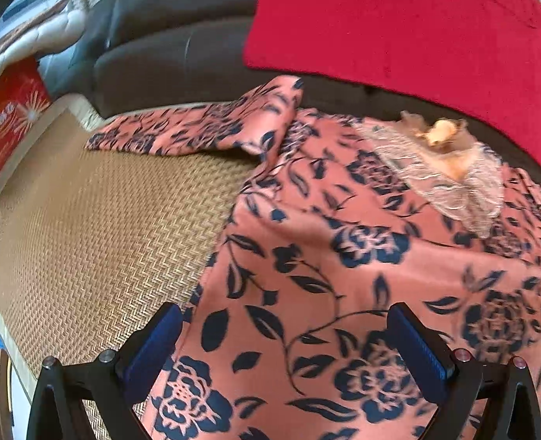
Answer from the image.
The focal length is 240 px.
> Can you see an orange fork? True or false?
False.
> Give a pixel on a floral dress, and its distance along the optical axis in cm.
(363, 278), 17.3 cm
